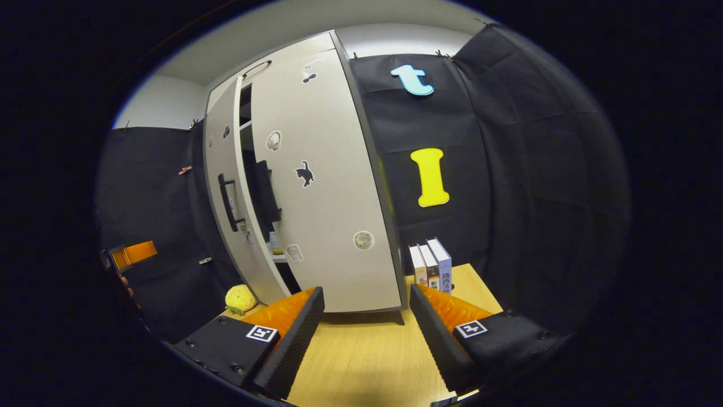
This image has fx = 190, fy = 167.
- Check whether the distance from the camera to the spot at (496, 187) is below 20 in. (Y/N)
- N
- How far does the camera sit from the spot at (210, 239) (inches)?
- Approximately 36.1 in.
- Say which is more distant from the camera: the yellow plush toy seen at (239, 297) or the spot at (481, 300).
- That's the yellow plush toy seen at (239, 297).
- What's the distance to the spot at (470, 121) from the camera position (inches)?
- The depth is 27.7 in.
- Quick one: depth of the spot at (403, 134) (inches)?
- About 28.8 in from the camera.
- How far does the spot at (496, 187) sit from the yellow plush toy seen at (239, 297) (inches)?
- Around 53.3 in.
- If you stretched a string from the spot at (403, 134) straight to the spot at (313, 282), how long would it be (inches)?
- 29.1 in
- checking depth order, the spot at (313, 282) or the spot at (465, 91) nearer the camera?
- Pretty sure it's the spot at (313, 282).
